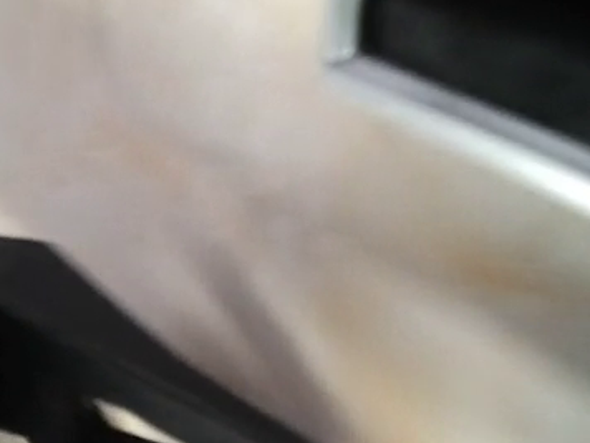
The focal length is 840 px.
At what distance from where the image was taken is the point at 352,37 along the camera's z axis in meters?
0.090

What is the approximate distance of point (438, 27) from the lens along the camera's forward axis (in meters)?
0.080

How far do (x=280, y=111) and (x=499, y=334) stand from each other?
0.187ft

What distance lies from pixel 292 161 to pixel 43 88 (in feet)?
0.350

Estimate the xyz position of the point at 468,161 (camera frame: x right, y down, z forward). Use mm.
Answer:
(25, -9, 122)

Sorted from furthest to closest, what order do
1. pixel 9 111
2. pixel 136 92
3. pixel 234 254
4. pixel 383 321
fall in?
1. pixel 9 111
2. pixel 136 92
3. pixel 234 254
4. pixel 383 321

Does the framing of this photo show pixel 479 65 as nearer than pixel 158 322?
Yes

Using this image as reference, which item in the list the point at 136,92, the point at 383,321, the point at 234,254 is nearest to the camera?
the point at 383,321

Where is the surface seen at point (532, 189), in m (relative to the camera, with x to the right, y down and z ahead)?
(0.032, -0.004, 0.114)

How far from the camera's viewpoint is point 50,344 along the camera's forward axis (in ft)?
0.499

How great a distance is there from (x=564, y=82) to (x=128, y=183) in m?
0.142

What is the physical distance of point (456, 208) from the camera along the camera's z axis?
12.4 cm

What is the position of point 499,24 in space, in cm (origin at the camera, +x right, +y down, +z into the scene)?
(1.8, -1.8, 7.5)

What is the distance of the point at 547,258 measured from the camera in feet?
0.371

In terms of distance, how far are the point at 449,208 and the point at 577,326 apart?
2.6cm

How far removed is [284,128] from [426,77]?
0.231 ft

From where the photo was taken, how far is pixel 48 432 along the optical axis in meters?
0.170

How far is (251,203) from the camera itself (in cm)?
16.2

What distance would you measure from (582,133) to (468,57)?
0.014m

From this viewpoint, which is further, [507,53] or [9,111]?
[9,111]

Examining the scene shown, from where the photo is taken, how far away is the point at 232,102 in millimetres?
162

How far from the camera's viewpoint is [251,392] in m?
0.171

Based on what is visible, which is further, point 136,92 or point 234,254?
point 136,92
